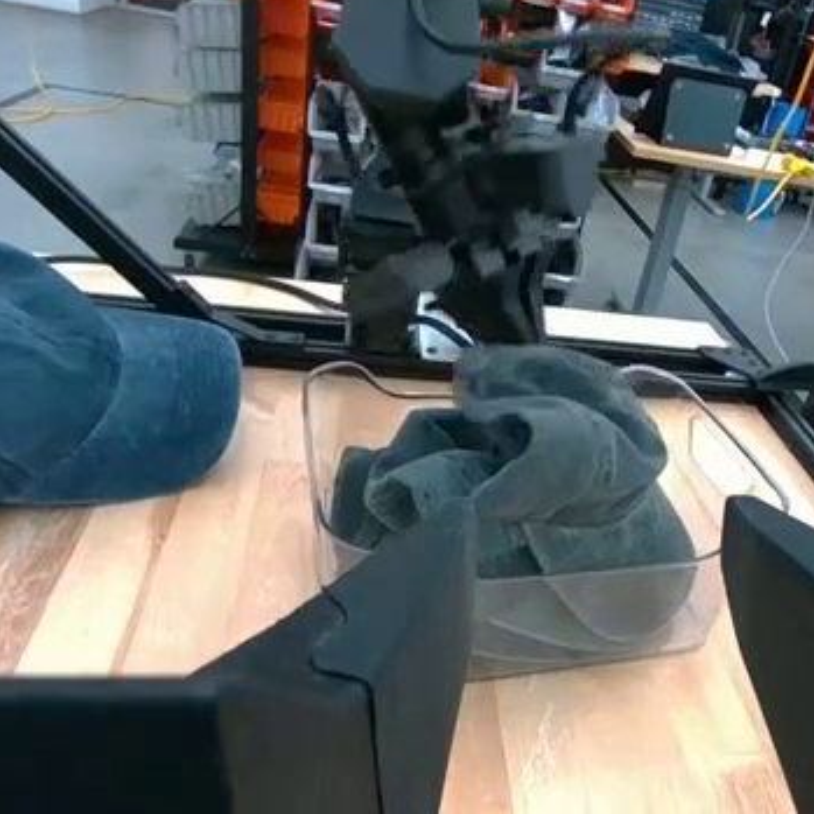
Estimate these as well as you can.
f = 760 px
**Left or right: which lateral move takes the gripper toward the blue hat?**
left

**Is it true that advancing the gripper 40 centimetres would make its fingertips undershoot the blue hat? True or false?**
false

**Using the wrist camera's axes, express the position of the blue hat at column 12, row 395 relative to the brim at column 152, row 448 as left/right, up/down and forward/back distances. (Unit: centimetres) Count right and up and forward as positive.**
[-5.2, +3.4, -5.5]

